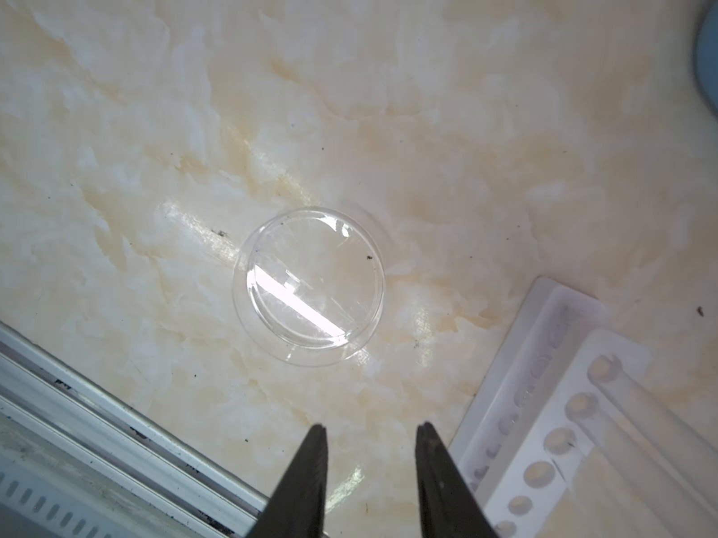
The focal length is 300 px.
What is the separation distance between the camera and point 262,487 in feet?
0.762

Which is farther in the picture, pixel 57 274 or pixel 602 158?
pixel 57 274

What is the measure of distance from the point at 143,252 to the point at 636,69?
0.301m

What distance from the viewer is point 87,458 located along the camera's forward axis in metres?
0.230

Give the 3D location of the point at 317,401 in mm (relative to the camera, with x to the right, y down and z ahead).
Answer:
(-29, 88, 213)

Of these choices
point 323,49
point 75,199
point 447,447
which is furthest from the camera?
point 447,447

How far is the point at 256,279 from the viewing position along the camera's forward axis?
194 mm

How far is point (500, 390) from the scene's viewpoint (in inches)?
7.54

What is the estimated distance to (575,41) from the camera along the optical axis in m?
0.157

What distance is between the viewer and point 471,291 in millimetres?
191

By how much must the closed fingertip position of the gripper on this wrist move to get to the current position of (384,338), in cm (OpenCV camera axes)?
(1.5, -0.8, 10.6)

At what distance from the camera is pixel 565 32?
0.513 feet

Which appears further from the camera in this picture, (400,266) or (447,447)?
(447,447)

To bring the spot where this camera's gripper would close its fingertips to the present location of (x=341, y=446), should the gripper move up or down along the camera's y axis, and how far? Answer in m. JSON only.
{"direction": "down", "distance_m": 0.071}

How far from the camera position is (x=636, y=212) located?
17.6 cm

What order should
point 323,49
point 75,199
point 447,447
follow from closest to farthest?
point 323,49
point 75,199
point 447,447

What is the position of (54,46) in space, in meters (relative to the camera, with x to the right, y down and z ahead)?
(-0.163, -0.112, 0.168)

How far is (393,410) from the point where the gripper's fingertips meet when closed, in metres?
0.128

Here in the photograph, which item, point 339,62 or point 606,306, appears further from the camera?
point 606,306

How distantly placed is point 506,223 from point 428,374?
0.106m

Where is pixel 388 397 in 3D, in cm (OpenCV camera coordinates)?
(2.1, 8.5, 21.0)

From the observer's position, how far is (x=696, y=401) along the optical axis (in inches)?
8.00

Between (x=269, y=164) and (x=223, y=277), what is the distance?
0.073 m

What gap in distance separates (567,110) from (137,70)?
9.38 inches

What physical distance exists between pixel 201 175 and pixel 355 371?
0.150 metres

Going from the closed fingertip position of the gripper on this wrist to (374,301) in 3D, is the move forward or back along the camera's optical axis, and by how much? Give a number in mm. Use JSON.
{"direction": "forward", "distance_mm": 100}

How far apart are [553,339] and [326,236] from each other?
151 millimetres
